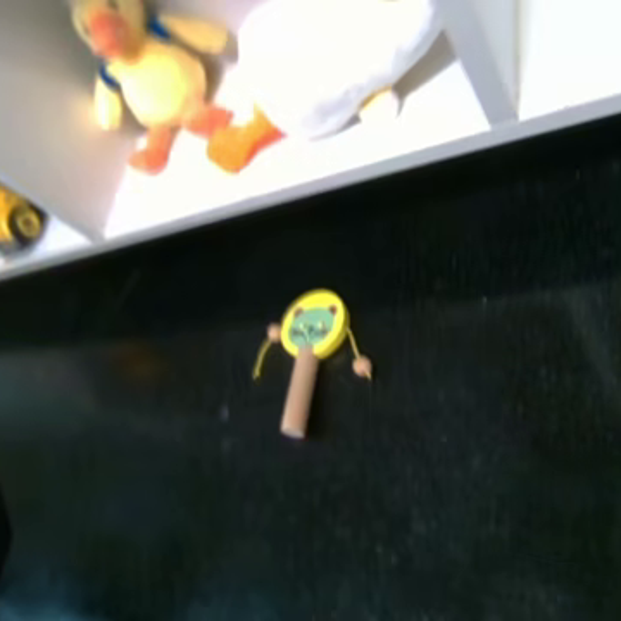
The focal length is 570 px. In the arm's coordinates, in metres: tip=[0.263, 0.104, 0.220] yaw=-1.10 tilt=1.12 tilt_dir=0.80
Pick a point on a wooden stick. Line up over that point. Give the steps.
Wooden stick: at (307, 361)
Going straight down, the gripper lands at: (546, 588)
Offset right in the picture: about -0.118 m
Offset up in the picture: about 0.137 m
Picture right, in the arm's axes = (cos(yaw), sin(yaw)) = (cos(-1.10), sin(-1.10)) = (0.454, -0.891)
Picture up, in the arm's axes = (-sin(yaw), cos(yaw)) = (0.891, 0.454)
Move = offset right * picture right + offset up * picture up = -0.118 * (0.454, -0.891) + 0.137 * (0.891, 0.454) = (0.068, 0.167) m
Goal = tip + move = (0.263, 0.104) + (0.068, 0.167) = (0.331, 0.271) m
Distance to move = sqrt(0.068^2 + 0.167^2) = 0.180 m
Lined up before the move (within 0.02 m)? 0.180 >= 0.02, so no
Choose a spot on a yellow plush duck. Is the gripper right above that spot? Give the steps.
Yellow plush duck: at (152, 78)
Going straight down, the gripper lands at: (546, 588)
Offset right in the picture: about -0.175 m
Offset up in the picture: about 0.330 m
Picture right, in the arm's axes = (cos(yaw), sin(yaw)) = (cos(-1.10), sin(-1.10)) = (0.454, -0.891)
Picture up, in the arm's axes = (-sin(yaw), cos(yaw)) = (0.891, 0.454)
Move = offset right * picture right + offset up * picture up = -0.175 * (0.454, -0.891) + 0.330 * (0.891, 0.454) = (0.215, 0.306) m
Goal = tip + move = (0.263, 0.104) + (0.215, 0.306) = (0.478, 0.410) m
Distance to move = sqrt(0.215^2 + 0.306^2) = 0.374 m
Lined up (within 0.02 m)? 0.374 >= 0.02, so no
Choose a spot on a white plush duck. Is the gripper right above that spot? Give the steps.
White plush duck: at (325, 61)
Going straight down, the gripper lands at: (546, 588)
Offset right in the picture: about -0.030 m
Offset up in the picture: about 0.232 m
Picture right, in the arm's axes = (cos(yaw), sin(yaw)) = (cos(-1.10), sin(-1.10)) = (0.454, -0.891)
Picture up, in the arm's axes = (-sin(yaw), cos(yaw)) = (0.891, 0.454)
Move = offset right * picture right + offset up * picture up = -0.030 * (0.454, -0.891) + 0.232 * (0.891, 0.454) = (0.193, 0.132) m
Goal = tip + move = (0.263, 0.104) + (0.193, 0.132) = (0.456, 0.236) m
Distance to move = sqrt(0.193^2 + 0.132^2) = 0.234 m
Lined up (within 0.02 m)? 0.234 >= 0.02, so no
